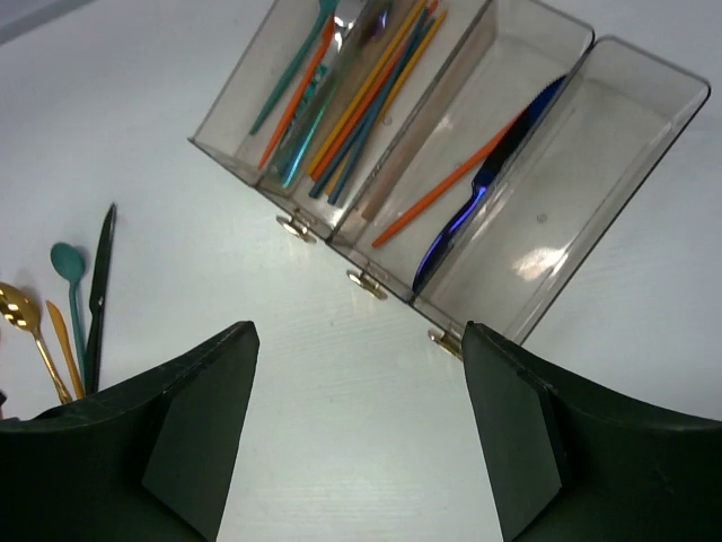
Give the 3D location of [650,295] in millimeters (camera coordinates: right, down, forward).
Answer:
(218, 19, 327)

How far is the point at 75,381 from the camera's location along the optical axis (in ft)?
1.606

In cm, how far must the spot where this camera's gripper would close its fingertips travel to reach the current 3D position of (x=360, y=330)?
24.8

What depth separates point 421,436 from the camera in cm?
37.6

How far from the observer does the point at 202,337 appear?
0.445 m

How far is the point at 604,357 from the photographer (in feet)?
1.100

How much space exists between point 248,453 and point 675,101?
453 millimetres

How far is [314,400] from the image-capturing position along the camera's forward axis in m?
0.406

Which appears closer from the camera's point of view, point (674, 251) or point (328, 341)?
point (674, 251)

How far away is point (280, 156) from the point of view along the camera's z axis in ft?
1.346

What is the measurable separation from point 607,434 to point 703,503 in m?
0.013

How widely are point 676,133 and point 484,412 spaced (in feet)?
1.038

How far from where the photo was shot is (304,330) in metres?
0.412

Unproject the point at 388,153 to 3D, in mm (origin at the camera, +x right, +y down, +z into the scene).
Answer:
(24, -86, 332)

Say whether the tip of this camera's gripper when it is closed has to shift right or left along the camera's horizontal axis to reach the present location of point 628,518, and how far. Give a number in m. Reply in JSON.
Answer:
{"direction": "right", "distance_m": 0.037}

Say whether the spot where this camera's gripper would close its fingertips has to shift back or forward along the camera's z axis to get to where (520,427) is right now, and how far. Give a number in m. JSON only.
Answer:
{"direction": "back", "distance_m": 0.054}

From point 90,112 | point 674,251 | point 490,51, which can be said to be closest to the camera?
point 674,251

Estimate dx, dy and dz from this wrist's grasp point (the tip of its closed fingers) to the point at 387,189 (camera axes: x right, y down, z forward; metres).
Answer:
(0.026, -0.089, 0.229)

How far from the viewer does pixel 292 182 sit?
16.31 inches

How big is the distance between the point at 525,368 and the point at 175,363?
0.081m

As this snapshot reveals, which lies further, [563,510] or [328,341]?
[328,341]

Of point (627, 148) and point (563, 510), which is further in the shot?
point (627, 148)

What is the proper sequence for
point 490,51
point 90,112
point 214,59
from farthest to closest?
point 90,112, point 214,59, point 490,51

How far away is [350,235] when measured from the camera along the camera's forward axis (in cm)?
39.1

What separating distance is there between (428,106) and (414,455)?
0.285m

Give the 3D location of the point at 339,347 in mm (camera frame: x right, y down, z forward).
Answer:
(-16, 70, 401)

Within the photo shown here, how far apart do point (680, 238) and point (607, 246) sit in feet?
0.160
